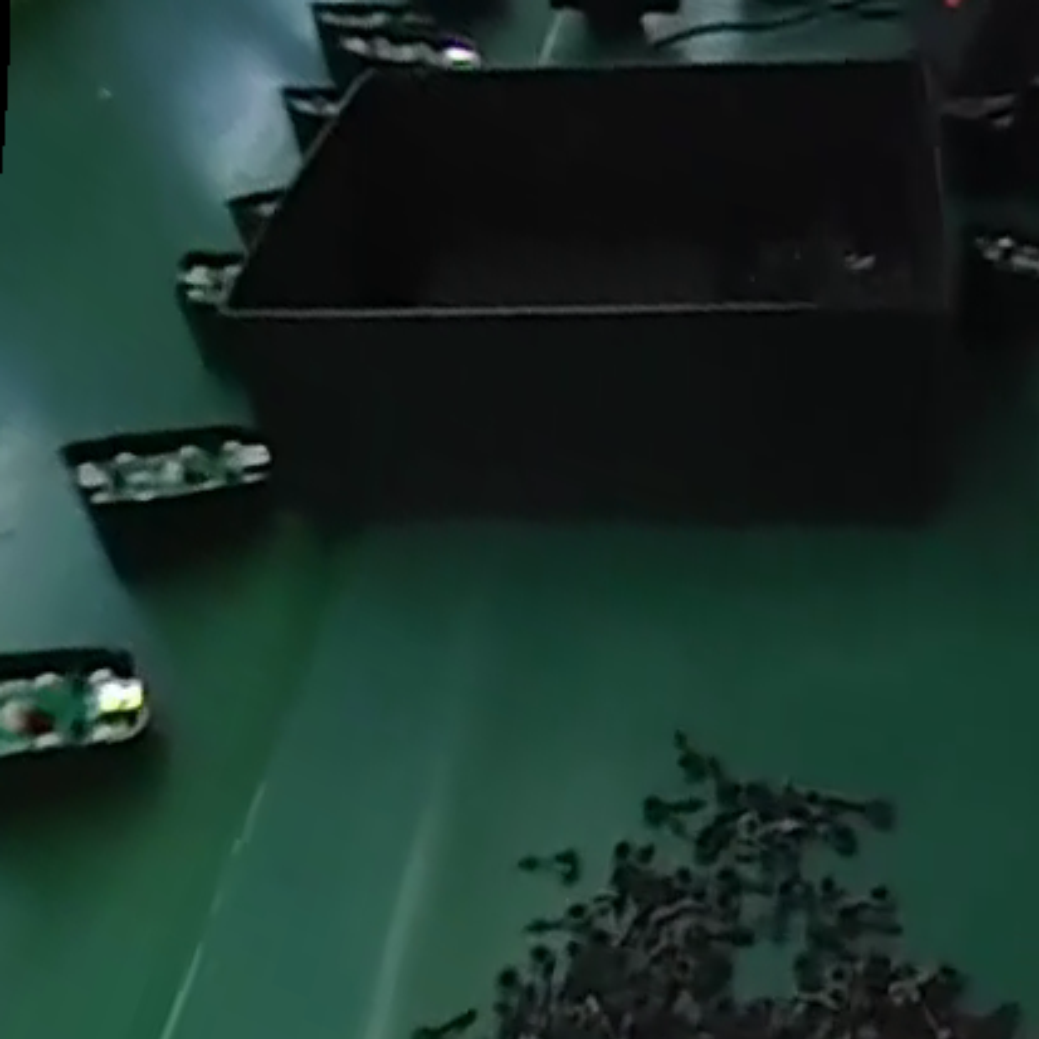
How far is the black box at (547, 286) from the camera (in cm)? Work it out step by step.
Edges: (226, 299), (957, 299)
True size ≈ 27.0 cm
Size in the image = 957 − 226 = 731 px
Focal length ≈ 1430 px
Depth = focal length × true size ÷ size in the image = 1430 × 27.0 ÷ 731 = 52.8 cm
